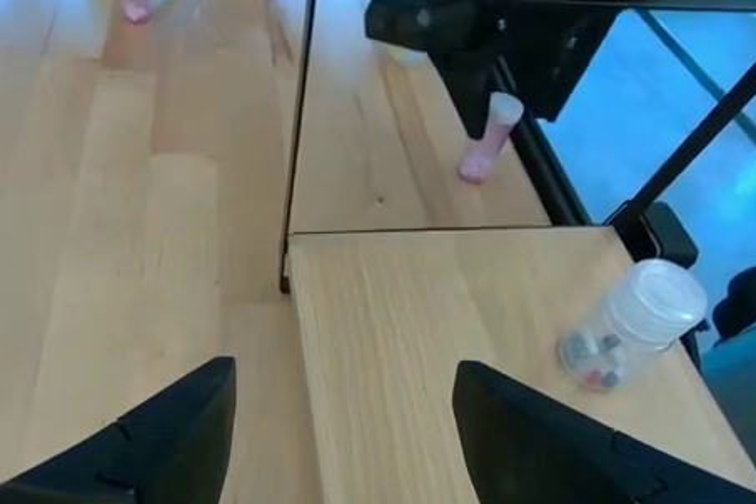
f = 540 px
> What's the depth to the pink bottle at pixel (x=506, y=109) (centimeters)?
35.5 centimeters
> What distance is the white cap at pixel (x=658, y=301) from the camera at (centimeters)?
21.6 centimeters
> Teleop here, how wide is the white cap at pixel (x=658, y=301) so I can set the jaws (centimeters)?
3.4 centimeters
